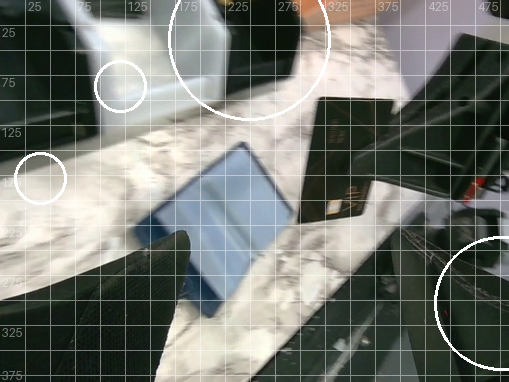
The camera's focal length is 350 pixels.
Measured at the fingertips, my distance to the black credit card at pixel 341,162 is eighty-two millimetres.
